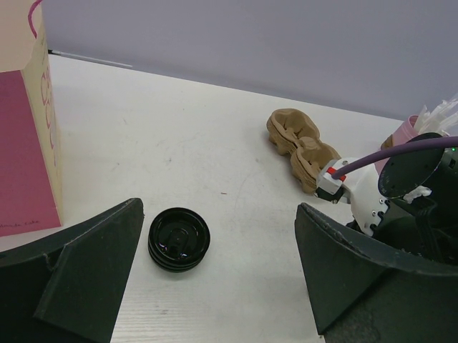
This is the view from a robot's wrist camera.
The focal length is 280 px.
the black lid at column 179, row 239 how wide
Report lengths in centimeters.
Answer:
approximately 8.7 centimeters
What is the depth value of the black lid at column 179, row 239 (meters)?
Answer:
approximately 0.417 meters
